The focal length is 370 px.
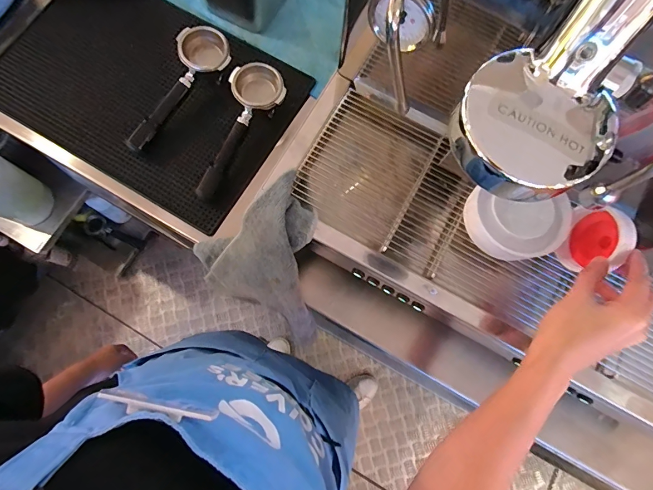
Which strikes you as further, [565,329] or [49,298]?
[49,298]

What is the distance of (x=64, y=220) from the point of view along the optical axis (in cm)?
95.2

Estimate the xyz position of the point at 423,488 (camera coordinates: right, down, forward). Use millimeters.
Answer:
(89, 225, 348)

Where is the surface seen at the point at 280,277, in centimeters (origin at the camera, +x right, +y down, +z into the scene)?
(-5.6, 3.9, 44.8)

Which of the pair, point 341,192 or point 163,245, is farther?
point 163,245

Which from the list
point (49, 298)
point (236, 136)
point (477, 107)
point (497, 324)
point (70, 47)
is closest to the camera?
point (477, 107)

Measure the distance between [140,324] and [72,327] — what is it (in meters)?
0.215

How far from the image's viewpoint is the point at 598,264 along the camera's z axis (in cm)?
35.3

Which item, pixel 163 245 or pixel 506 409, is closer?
pixel 506 409

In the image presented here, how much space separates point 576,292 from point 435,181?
198 mm

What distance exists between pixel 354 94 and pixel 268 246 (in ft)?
0.707

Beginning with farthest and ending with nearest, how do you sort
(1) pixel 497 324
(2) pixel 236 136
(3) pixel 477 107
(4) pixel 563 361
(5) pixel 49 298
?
(5) pixel 49 298
(2) pixel 236 136
(1) pixel 497 324
(4) pixel 563 361
(3) pixel 477 107

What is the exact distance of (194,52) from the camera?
0.545 metres

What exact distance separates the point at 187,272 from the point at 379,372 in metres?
0.783

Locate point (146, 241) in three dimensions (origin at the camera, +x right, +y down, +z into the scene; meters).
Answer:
(-0.659, -0.013, 1.340)

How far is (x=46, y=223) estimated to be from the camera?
3.052ft

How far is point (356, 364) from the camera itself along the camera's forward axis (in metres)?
1.305

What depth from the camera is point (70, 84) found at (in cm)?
62.9

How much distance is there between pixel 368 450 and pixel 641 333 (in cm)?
113.9

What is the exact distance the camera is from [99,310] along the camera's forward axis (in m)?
1.292

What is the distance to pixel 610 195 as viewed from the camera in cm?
32.3

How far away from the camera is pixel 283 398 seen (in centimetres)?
39.3

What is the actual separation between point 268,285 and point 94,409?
245mm
